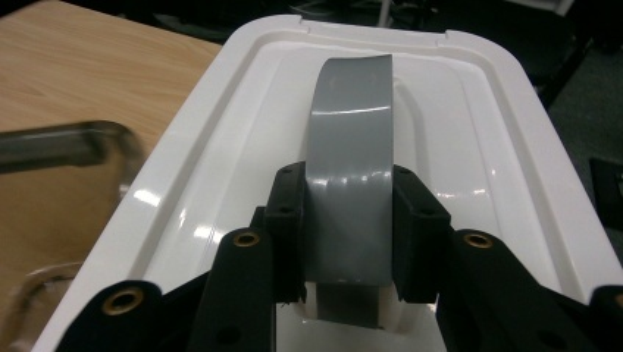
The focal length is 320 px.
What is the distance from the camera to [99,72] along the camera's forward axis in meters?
0.430

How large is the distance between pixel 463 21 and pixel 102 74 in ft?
2.946

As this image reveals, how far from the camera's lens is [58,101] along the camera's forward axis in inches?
15.37

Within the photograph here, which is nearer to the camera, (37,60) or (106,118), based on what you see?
(106,118)

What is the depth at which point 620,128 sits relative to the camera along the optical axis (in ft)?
4.153

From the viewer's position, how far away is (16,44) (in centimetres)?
47.0

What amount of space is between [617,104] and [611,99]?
0.042m

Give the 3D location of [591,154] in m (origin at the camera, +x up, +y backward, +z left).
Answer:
(0.078, -1.174, -1.039)

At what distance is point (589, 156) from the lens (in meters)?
1.171

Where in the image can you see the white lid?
(410, 147)

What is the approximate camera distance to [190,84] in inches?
16.36

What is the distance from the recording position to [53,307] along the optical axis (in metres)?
0.243

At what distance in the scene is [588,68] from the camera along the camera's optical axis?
5.016 ft

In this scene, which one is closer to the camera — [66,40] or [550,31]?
[66,40]

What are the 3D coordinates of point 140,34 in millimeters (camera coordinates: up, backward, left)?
(220, -493, 265)

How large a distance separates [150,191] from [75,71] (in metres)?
0.422

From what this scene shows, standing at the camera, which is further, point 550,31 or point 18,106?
point 550,31

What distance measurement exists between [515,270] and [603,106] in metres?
1.791
